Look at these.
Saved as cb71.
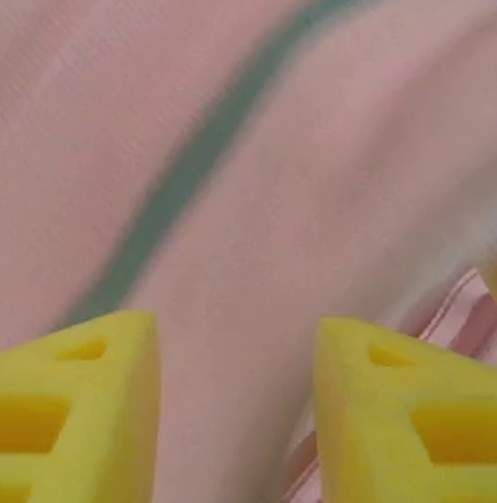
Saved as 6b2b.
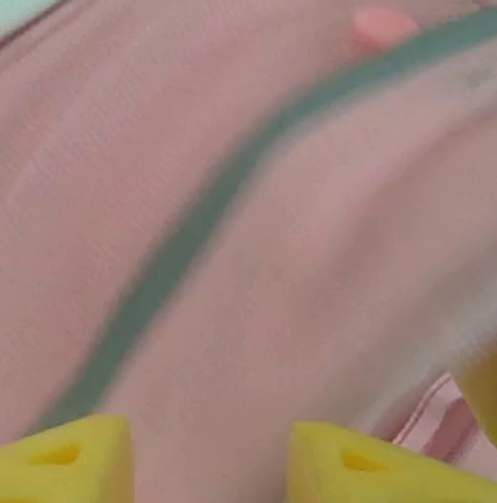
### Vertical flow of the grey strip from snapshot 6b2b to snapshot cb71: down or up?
Up.

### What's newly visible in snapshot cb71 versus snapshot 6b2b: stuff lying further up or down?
Down.

